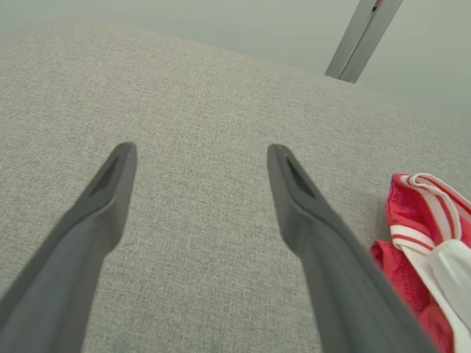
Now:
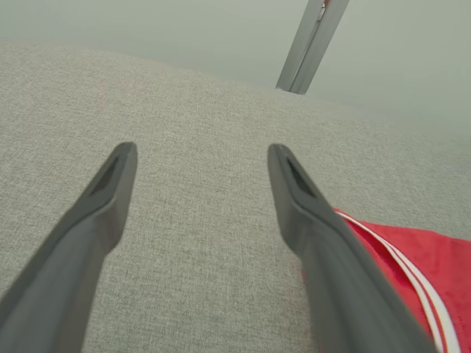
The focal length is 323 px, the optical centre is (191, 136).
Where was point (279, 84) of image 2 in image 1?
[329, 70]
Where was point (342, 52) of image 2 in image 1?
[398, 42]
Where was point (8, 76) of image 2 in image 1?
[80, 55]
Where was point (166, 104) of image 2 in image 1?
[228, 88]
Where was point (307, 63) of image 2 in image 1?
[359, 52]
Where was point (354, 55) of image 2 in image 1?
[411, 46]
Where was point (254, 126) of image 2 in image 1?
[314, 113]
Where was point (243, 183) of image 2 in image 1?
[307, 167]
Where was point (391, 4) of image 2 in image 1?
out of view
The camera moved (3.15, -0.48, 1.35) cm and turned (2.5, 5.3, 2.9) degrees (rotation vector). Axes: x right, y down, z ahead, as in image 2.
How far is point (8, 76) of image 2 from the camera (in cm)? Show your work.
Match in image 1: (80, 55)
Lens distortion: small
With the camera's turn undone = (80, 55) rotated by (-2.5, -5.3, -2.9) degrees = (43, 74)
Shift in x = 43 - 8 = 35 px
Pixels from centre = 43 - 191 = -148 px
Depth = (focal length · move right - pixels from centre · move ahead) / shift = (323 · 3.15 - (-148) · 1.35) / 35 = (1017.45 - (-199.8)) / 35 = 1217.25 / 35 = 34.8 cm
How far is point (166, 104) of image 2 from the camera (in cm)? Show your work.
Match in image 1: (228, 88)
Lens distortion: small
With the camera's turn undone = (228, 88) rotated by (-2.5, -5.3, -2.9) degrees = (196, 102)
Shift in x = 196 - 166 = 30 px
Pixels from centre = 196 - 191 = 5 px
Depth = (focal length · move right - pixels from centre · move ahead) / shift = (323 · 3.15 - 5 · 1.35) / 30 = (1017.45 - 6.75) / 30 = 1010.7 / 30 = 33.7 cm
